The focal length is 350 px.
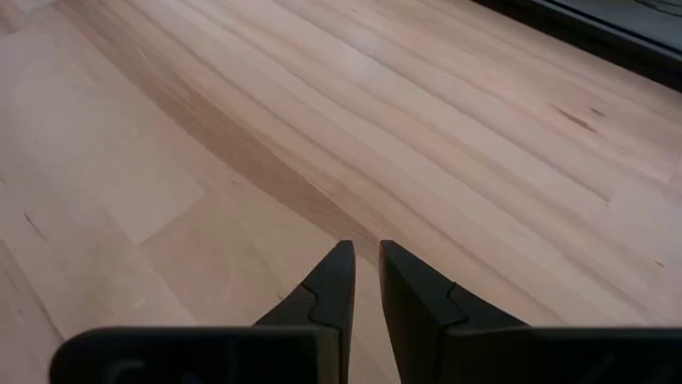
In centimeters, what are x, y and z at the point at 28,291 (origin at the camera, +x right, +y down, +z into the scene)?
(-15.4, 4.9, 16.9)

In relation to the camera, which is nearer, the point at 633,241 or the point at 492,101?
the point at 633,241

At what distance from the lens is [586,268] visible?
0.606 ft

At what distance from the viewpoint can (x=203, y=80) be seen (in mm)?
254

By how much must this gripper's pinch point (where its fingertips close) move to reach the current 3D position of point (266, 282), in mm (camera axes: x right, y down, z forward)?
(-47, 27, 66)

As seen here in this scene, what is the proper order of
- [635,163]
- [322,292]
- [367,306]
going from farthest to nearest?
[635,163] > [367,306] > [322,292]

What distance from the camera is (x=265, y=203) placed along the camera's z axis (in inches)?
7.88

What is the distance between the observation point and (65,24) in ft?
0.931

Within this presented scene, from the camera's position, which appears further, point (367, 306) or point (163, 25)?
point (163, 25)

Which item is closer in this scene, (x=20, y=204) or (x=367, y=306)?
(x=367, y=306)

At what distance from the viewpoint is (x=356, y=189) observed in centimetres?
20.7

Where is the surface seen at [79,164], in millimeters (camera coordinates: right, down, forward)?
(-160, -17, 210)

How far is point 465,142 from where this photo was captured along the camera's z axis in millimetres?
230

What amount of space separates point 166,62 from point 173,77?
0.020 metres

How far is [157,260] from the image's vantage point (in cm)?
18.0

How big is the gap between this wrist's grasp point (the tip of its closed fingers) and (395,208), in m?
0.095

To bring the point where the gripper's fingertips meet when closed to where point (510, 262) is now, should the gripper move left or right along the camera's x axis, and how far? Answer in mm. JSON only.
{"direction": "right", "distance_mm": 82}

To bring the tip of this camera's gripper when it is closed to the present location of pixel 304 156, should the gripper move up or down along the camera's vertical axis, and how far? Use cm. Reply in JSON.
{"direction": "up", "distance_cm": 4.2}

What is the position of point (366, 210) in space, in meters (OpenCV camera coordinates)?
(0.015, 0.010, 0.200)

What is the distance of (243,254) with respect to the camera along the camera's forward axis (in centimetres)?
18.3

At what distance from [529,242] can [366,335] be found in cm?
10.5

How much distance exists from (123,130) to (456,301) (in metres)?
0.237

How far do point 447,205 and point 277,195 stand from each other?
100 mm

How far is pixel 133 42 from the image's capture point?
27.5cm

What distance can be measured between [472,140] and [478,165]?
21 mm

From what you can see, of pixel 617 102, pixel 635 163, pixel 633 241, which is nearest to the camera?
pixel 633 241
